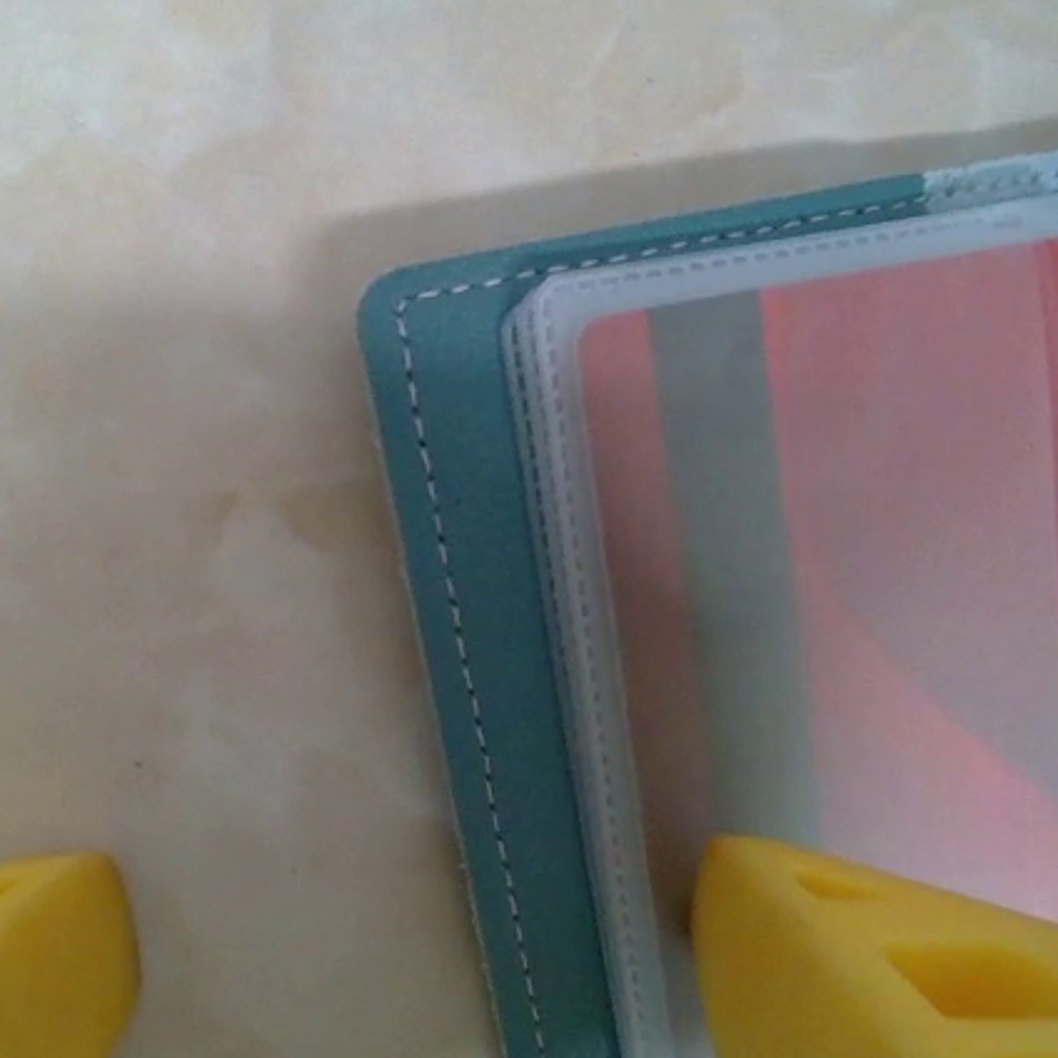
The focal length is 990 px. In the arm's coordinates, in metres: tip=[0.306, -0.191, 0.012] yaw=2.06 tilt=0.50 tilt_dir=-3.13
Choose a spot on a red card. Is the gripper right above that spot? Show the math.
Red card: at (904, 542)
Going straight down, the gripper lands at: (392, 873)
Offset right in the image ≈ 0.046 m
Offset up in the image ≈ 0.033 m
Image right, in the arm's axes = (cos(yaw), sin(yaw)) = (cos(2.06), sin(2.06)) = (-0.470, 0.883)
Image up, in the arm's axes = (-sin(yaw), cos(yaw)) = (-0.883, -0.470)
Move = offset right · image right + offset up · image up = 0.046 · (-0.470, 0.883) + 0.033 · (-0.883, -0.470) = (-0.051, 0.025) m
Target = tip + move = (0.306, -0.191) + (-0.051, 0.025) = (0.255, -0.166) m
Distance to move = √((-0.051)² + 0.025²) = 0.057 m
Lined up (within 0.02 m)? 0.057 ≥ 0.02, so no
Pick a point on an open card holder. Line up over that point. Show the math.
Open card holder: at (447, 642)
Going straight down, the gripper lands at: (392, 873)
Offset right in the image ≈ 0.003 m
Offset up in the image ≈ 0.023 m
Image right, in the arm's axes = (cos(yaw), sin(yaw)) = (cos(2.06), sin(2.06)) = (-0.470, 0.883)
Image up, in the arm's axes = (-sin(yaw), cos(yaw)) = (-0.883, -0.470)
Move = offset right · image right + offset up · image up = 0.003 · (-0.470, 0.883) + 0.023 · (-0.883, -0.470) = (-0.022, -0.008) m
Target = tip + move = (0.306, -0.191) + (-0.022, -0.008) = (0.284, -0.199) m
Distance to move = √((-0.022)² + (-0.008)²) = 0.023 m
Lined up before the move (within 0.02 m)? 0.023 ≥ 0.02, so no
